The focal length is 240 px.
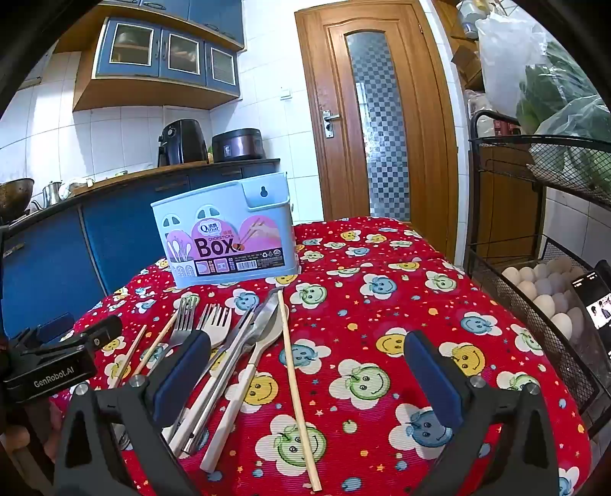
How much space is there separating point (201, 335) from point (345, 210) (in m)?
1.412

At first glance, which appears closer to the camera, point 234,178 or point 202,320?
point 202,320

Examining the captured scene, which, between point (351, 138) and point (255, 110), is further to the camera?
point (255, 110)

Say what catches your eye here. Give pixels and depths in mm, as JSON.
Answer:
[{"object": "pale-blue plastic box", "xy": [225, 237], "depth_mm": 271}]

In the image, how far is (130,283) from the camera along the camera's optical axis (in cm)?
37.5

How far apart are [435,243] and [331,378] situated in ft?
4.720

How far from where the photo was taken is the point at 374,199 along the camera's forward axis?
1.351 metres

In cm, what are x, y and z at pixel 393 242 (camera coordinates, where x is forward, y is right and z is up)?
(38.1, 15.0, 3.9)

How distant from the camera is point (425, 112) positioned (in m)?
1.016

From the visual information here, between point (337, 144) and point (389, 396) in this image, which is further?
point (337, 144)

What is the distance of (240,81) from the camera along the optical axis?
49.24 inches

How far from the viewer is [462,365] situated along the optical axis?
12.4cm

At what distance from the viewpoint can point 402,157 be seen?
1187 mm

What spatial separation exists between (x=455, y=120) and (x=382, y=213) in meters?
0.774

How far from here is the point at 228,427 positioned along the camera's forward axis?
0.114 m

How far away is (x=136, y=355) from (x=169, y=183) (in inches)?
28.79

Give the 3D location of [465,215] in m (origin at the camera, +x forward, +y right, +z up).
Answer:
(1.159, 0.961, 0.298)

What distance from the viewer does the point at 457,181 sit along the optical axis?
111.5cm
